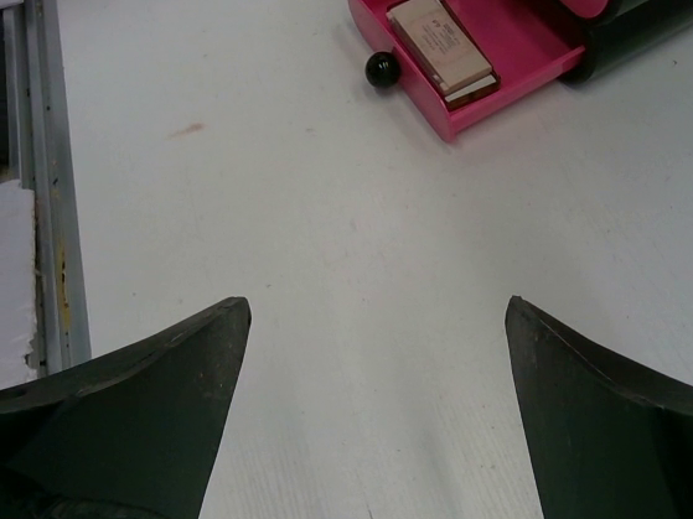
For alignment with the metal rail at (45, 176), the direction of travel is left.
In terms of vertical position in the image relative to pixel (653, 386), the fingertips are further up.
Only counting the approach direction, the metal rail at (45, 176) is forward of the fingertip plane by 9 inches.
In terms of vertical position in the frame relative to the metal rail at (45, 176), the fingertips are further down.
